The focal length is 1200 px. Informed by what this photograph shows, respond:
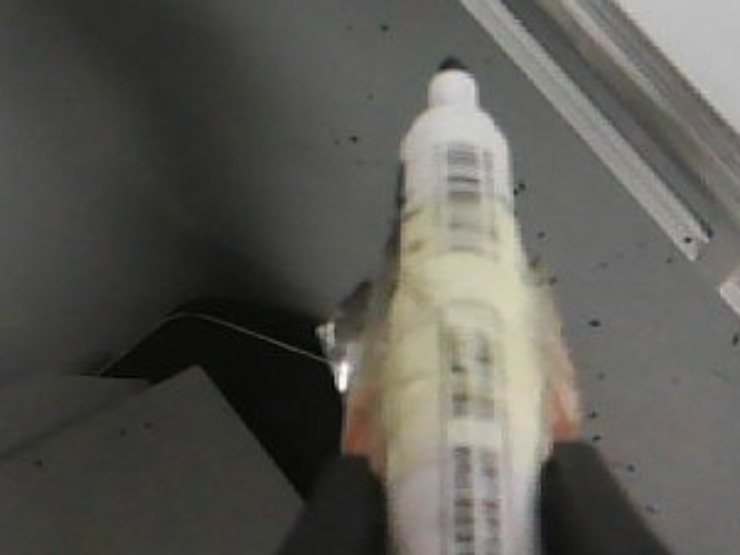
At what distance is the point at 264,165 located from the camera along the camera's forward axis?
1.230m

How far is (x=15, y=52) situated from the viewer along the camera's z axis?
129.4 cm

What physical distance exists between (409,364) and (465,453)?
14 millimetres

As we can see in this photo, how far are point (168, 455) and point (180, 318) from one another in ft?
0.766

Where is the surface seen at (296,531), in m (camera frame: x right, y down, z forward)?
(-0.006, 0.020, 0.098)

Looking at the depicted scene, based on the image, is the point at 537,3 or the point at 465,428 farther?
the point at 537,3

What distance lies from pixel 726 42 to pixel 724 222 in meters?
0.049

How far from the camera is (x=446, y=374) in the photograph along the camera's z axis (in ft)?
0.375

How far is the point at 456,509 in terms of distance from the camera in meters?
0.101

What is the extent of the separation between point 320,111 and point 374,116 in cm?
5.6

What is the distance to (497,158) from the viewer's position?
150 millimetres

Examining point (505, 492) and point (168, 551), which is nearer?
point (505, 492)

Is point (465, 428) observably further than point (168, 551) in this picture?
No

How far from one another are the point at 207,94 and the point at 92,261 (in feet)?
0.679

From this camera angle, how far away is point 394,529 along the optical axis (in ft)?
0.337

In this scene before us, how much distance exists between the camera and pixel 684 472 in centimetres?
111.9

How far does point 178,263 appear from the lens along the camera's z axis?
4.060 ft

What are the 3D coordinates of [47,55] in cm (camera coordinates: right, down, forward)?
(-33.6, -23.4, 128.7)

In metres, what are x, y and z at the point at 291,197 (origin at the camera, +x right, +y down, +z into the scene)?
(-0.079, -0.081, 1.222)

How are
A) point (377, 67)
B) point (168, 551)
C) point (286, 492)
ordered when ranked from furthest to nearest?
point (377, 67), point (286, 492), point (168, 551)

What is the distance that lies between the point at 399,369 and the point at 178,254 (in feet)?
3.732

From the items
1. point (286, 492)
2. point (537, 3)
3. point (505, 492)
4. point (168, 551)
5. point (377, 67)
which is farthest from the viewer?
point (377, 67)

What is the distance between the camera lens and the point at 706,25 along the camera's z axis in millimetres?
284
